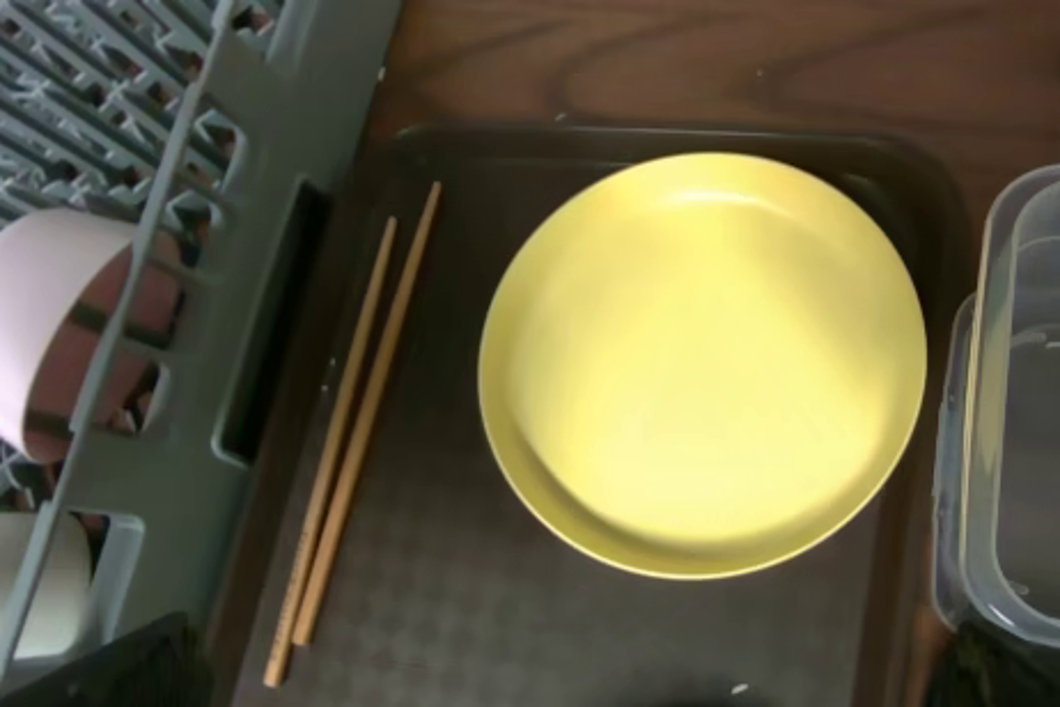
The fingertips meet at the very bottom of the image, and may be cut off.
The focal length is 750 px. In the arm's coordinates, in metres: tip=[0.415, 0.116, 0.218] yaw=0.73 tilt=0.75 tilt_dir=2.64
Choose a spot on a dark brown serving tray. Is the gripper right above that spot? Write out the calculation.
Dark brown serving tray: pixel (499, 650)
Where the gripper would land: (730, 642)
Error right in the image ≈ -0.100 m
Error up in the image ≈ -0.005 m
Image right, in the arm's axes = (cos(yaw), sin(yaw)) = (cos(0.73), sin(0.73)) = (0.745, 0.667)
Image up, in the arm's axes = (-sin(yaw), cos(yaw)) = (-0.667, 0.745)
Move = error right * image right + error up * image up = -0.100 * (0.745, 0.667) + (-0.005) * (-0.667, 0.745) = (-0.071, -0.070) m
Goal = tip + move = (0.415, 0.116) + (-0.071, -0.070) = (0.344, 0.046) m
Distance to move = sqrt((-0.071)^2 + (-0.070)^2) = 0.100 m
Lined up (within 0.02 m)? 0.100 >= 0.02, so no
